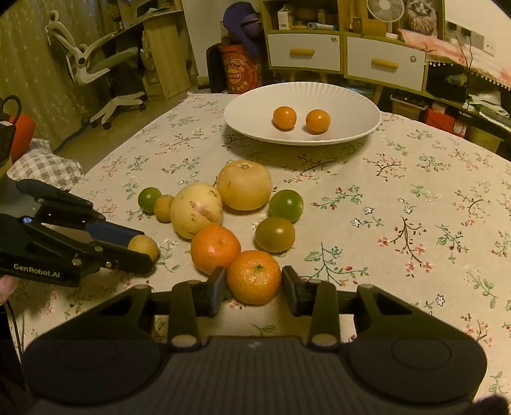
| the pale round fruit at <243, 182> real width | 5.0 centimeters |
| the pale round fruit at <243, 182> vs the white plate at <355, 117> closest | the pale round fruit |
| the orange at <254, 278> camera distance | 14.5 centimeters |
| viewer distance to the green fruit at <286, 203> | 20.2 centimeters |
